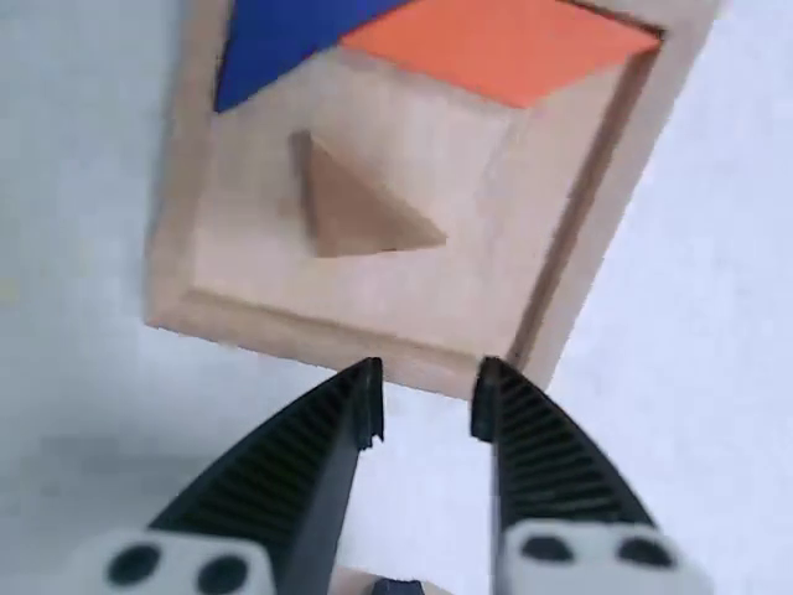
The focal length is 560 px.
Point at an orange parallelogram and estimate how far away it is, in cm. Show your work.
Position in the image: (508, 50)
Edge pixels: (369, 53), (636, 53)
Apparent size = 636 - 369 = 267 px
Actual size ≈ 6.5 cm
Distance = focal length * actual size / apparent size = 560 * 6.5 / 267 = 13.6 cm
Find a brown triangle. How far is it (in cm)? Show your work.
Position in the image: (356, 217)
Edge pixels: (331, 257), (381, 186)
Apparent size = sqrt((381 - 331)^2 + (257 - 186)^2) = 87 px
Actual size ≈ 2.5 cm
Distance = focal length * actual size / apparent size = 560 * 2.5 / 87 = 16.1 cm
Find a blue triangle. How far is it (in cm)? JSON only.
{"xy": [274, 34], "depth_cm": 13.5}
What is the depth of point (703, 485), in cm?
19.3
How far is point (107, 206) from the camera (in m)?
0.157
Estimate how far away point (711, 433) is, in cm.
18.5
